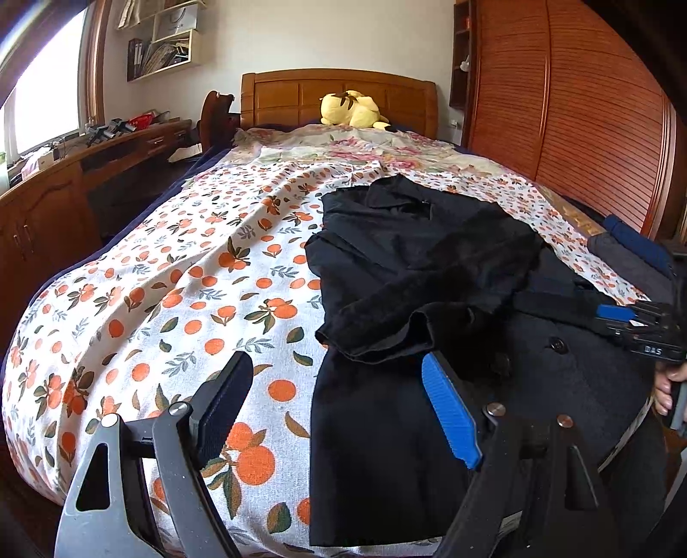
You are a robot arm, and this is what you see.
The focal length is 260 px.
[request] In this image, which is closer: the surface at column 338, row 83 or the surface at column 468, row 318? Answer in a sentence.
[reply] The surface at column 468, row 318 is closer.
[request] What's the 3D distance the surface at column 263, row 375 to the surface at column 432, row 72? Tell me briefly.
[reply] 2.283 m
[request] How far off is the surface at column 408, row 469 from whoever took this picture? Answer in a sentence.
[reply] It's 0.118 m away.
[request] how far away is the surface at column 490, row 394 from the camera in this shot
Tell me briefly.
[reply] 0.164 m, roughly.
[request] Which object has the greater depth, the surface at column 263, row 375 or the surface at column 199, row 240? Tell me briefly.
[reply] Looks like the surface at column 199, row 240.
[request] The surface at column 432, row 72 is how far from the camera? Answer in a sentence.
[reply] It's 1.444 m away.
[request] Give an estimate of the distance between the surface at column 199, row 240 and the surface at column 490, row 394. Tell me briefly.
[reply] approx 0.443 m
